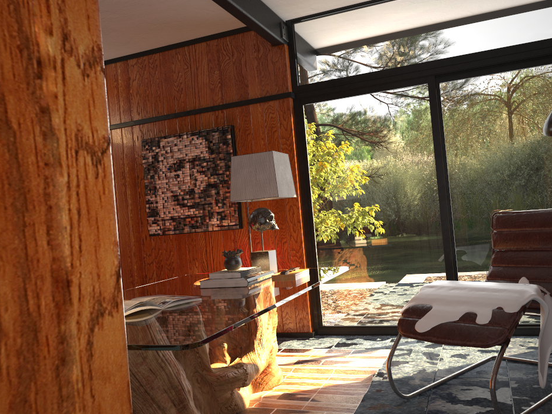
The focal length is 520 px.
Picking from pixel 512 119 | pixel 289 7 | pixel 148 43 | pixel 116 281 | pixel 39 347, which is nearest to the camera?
pixel 39 347

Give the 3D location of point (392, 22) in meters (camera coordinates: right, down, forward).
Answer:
(0.88, -1.41, 3.99)

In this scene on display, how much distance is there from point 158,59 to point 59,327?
15.1 ft

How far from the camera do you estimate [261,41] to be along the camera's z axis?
4296mm

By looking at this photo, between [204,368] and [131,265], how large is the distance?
263cm

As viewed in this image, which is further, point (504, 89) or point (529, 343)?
point (504, 89)

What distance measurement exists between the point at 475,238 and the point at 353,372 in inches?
56.4

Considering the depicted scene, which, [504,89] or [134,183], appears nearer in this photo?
[504,89]

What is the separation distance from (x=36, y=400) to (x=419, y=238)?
3.80m

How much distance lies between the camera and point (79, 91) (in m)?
0.41

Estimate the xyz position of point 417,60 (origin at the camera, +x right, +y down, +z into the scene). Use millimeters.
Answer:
(1062, -1098, 3920)

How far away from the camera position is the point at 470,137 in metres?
3.83

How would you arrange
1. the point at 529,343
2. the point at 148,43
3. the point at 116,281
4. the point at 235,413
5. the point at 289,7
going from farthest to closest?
the point at 148,43 > the point at 289,7 > the point at 529,343 > the point at 235,413 > the point at 116,281

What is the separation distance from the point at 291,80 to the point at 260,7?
67 centimetres

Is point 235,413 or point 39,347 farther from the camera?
point 235,413

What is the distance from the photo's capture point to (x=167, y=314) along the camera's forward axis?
2.02 m

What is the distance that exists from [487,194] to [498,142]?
0.38m

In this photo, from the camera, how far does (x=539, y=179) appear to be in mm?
3671

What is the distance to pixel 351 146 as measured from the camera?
13.5 feet

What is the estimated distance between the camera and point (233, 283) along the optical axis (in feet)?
8.80

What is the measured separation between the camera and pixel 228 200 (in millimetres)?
4345

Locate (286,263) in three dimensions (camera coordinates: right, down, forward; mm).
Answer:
(86, 458, 4236)

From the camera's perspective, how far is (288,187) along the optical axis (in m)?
3.21
